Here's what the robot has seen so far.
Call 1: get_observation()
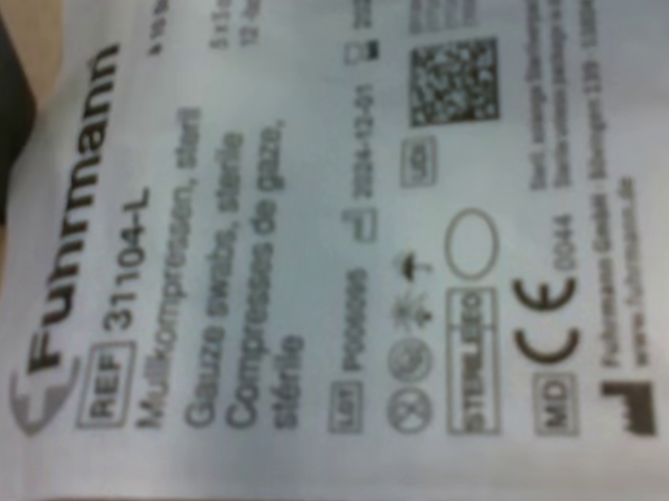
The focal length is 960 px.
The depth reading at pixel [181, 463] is 8.4 cm.
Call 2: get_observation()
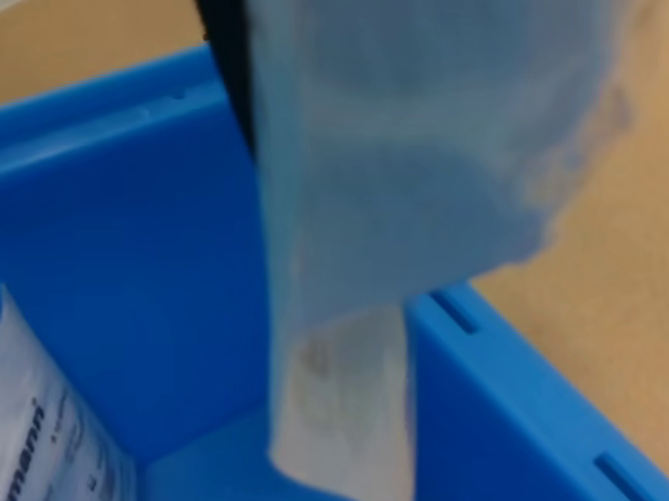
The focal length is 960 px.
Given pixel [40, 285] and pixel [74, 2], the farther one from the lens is pixel [74, 2].
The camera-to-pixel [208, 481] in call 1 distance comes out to 8.3 cm.
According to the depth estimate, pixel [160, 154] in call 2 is 18.9 cm from the camera.
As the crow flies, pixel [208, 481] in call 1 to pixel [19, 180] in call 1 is 4.1 cm.
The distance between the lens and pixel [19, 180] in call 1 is 10.3 cm.
